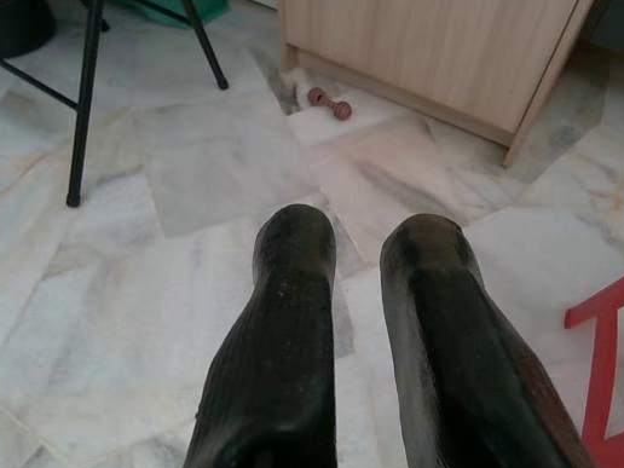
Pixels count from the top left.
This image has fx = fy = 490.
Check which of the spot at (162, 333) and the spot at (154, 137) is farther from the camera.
spot at (154, 137)
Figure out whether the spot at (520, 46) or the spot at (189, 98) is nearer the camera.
spot at (520, 46)
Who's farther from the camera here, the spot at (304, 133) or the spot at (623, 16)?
spot at (304, 133)
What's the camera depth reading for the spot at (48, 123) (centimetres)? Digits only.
105.9
